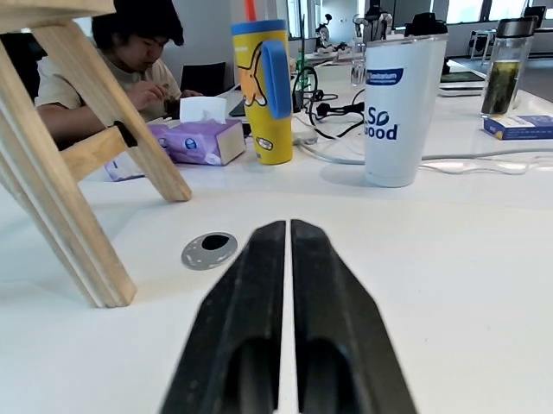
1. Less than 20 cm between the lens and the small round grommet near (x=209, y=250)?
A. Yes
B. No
B. No
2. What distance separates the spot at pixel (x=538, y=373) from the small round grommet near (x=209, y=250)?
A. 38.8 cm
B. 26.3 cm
B. 26.3 cm
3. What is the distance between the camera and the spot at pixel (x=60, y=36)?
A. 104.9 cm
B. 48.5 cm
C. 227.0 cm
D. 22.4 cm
D. 22.4 cm
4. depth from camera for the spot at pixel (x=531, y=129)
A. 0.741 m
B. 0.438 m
B. 0.438 m
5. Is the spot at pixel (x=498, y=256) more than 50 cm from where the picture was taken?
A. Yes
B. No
B. No
